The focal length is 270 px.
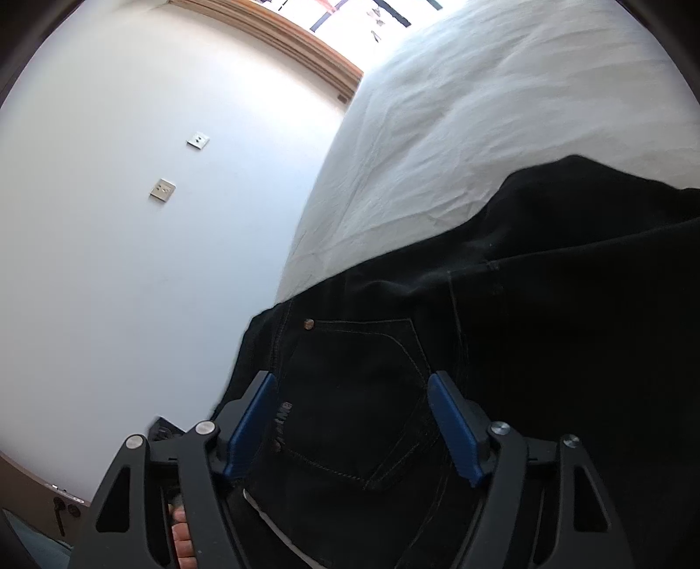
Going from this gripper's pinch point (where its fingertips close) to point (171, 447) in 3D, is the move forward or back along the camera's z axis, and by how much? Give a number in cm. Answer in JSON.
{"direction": "back", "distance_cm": 6.6}

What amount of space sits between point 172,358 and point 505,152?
3.371ft

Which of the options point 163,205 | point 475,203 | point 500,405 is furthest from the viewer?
point 163,205

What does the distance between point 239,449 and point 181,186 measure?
117.1 centimetres

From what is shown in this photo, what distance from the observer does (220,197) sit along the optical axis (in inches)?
39.23

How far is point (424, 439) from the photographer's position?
12.9 centimetres

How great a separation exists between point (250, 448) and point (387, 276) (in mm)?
163

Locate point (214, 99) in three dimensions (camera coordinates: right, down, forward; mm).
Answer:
(-725, -1086, 998)

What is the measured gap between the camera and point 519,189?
13.6 centimetres

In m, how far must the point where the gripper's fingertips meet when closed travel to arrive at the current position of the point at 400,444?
0.053

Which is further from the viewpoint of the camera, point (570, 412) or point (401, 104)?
point (401, 104)

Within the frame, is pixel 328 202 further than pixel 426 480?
Yes

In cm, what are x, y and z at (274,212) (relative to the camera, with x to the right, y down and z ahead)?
(-35.4, -42.1, 117.7)

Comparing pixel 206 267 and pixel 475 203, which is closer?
pixel 475 203

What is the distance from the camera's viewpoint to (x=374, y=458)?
144mm

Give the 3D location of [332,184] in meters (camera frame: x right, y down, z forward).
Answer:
(-0.027, -0.178, 0.381)

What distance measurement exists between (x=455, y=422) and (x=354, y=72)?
2.542m

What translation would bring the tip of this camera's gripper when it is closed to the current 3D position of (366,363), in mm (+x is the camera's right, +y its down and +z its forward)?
(11, 6, 54)

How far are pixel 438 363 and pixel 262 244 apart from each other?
1091mm

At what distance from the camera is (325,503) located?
0.151m

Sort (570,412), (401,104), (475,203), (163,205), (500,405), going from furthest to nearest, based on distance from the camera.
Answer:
(163,205)
(401,104)
(475,203)
(500,405)
(570,412)

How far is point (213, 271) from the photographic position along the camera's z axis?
37.14 inches

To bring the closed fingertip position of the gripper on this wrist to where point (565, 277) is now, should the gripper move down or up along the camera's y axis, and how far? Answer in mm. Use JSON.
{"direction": "up", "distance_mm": 49}

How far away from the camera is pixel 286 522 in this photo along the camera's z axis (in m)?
0.164

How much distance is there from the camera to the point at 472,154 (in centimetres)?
19.1

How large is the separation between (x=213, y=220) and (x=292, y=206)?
1.388 feet

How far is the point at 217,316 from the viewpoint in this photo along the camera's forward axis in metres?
0.929
